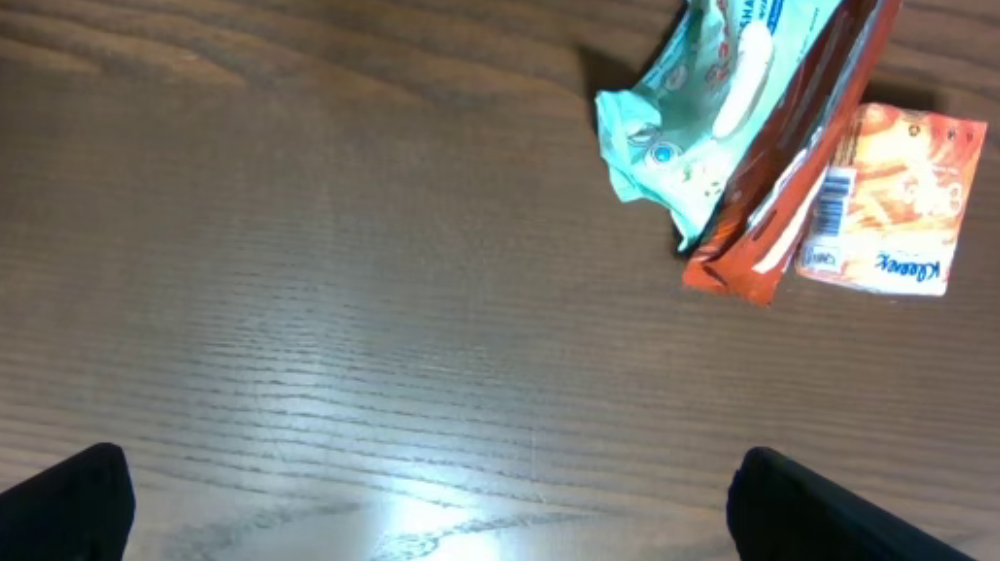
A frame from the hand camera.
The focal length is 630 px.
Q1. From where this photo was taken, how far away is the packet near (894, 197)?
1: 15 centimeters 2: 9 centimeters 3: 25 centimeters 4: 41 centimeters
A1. 3: 25 centimeters

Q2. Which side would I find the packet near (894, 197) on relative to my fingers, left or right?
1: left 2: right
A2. 2: right

